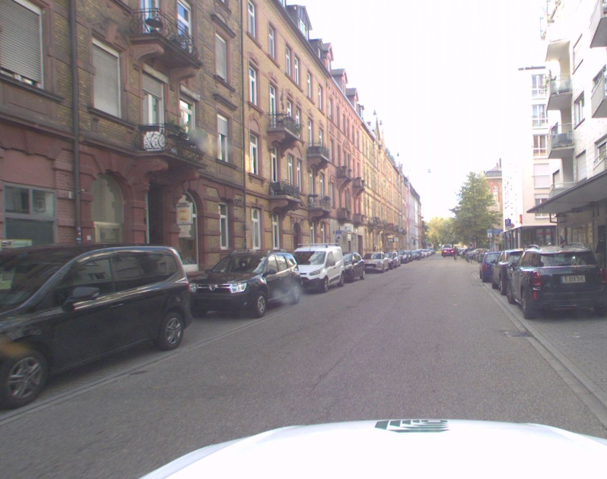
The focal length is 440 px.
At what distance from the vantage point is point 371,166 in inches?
2122

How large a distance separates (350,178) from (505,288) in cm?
2661

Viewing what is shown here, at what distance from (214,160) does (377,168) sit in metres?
41.2

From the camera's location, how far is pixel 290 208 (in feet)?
86.2

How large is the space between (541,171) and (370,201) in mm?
20653

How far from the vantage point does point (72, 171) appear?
1298cm

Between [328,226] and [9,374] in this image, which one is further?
[328,226]

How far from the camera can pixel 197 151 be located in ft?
59.8

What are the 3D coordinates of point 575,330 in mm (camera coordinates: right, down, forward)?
(4927, 1638, 7145)

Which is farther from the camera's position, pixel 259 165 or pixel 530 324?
pixel 259 165

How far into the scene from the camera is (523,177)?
37772mm

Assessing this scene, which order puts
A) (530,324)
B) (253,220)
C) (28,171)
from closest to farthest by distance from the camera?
(530,324)
(28,171)
(253,220)

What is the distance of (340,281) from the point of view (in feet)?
64.1

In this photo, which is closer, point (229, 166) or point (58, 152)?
point (58, 152)

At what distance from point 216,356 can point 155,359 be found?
98 cm

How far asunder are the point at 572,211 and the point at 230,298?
63.5 ft

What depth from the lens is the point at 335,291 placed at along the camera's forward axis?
17151mm

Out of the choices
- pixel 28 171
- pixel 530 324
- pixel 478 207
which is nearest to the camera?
pixel 530 324

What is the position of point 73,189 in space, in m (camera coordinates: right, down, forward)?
(-5.60, -1.23, 12.99)

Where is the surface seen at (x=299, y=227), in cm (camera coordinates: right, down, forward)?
(2, -78, 2931)

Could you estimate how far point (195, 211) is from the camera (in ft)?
60.0

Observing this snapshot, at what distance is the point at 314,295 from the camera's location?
16017 millimetres

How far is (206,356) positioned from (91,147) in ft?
27.4
